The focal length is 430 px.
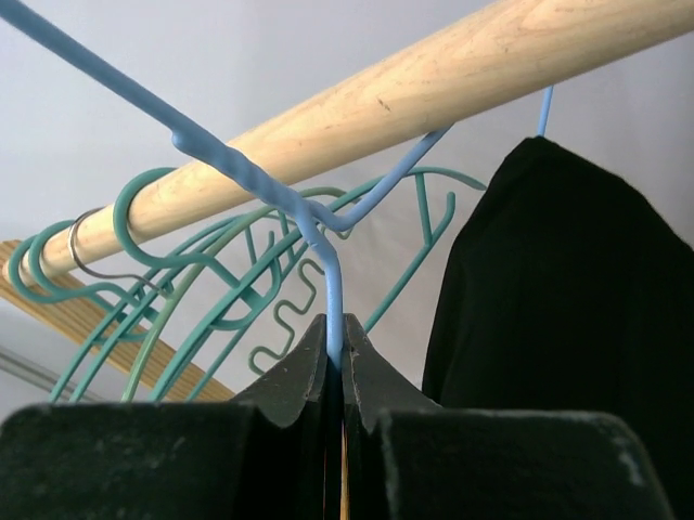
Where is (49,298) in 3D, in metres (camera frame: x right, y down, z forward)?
(-0.242, 0.028, 0.342)

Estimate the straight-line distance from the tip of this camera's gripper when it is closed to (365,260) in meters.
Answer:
0.397

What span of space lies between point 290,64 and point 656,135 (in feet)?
1.116

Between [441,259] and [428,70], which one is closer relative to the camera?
[428,70]

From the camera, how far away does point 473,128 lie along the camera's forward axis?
0.400 metres

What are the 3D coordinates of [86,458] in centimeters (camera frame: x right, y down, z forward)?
(-2.0, 1.5, 3.1)

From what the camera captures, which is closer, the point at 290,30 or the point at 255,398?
the point at 255,398

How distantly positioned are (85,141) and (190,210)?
359 mm

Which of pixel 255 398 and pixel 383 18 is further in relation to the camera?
pixel 383 18

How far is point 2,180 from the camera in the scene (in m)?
0.522

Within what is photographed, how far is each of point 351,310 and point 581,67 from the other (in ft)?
1.739

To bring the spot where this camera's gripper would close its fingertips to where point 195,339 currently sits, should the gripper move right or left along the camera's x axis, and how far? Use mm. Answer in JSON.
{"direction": "left", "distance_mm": 89}

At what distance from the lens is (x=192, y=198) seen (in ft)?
0.652

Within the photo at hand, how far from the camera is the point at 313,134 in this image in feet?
0.502

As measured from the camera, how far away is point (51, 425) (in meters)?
0.033

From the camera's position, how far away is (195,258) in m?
0.252

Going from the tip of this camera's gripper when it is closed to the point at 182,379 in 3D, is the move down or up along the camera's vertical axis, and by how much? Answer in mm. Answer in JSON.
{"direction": "down", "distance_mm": 107}

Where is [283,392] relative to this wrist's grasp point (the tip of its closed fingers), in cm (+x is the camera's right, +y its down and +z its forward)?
(-0.8, 0.5, -6.8)

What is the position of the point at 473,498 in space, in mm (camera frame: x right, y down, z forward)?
(9, 17, 30)

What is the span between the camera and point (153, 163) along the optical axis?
1.576 feet

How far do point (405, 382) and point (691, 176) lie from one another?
466 millimetres

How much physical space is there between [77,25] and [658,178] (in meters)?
0.567

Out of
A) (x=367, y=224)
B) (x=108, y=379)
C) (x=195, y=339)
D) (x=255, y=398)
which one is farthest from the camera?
(x=108, y=379)

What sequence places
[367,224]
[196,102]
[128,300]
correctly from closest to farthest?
1. [128,300]
2. [196,102]
3. [367,224]

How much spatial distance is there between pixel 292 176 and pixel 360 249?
0.364 metres

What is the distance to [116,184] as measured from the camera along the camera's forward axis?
508 mm

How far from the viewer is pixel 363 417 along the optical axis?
6.6 cm
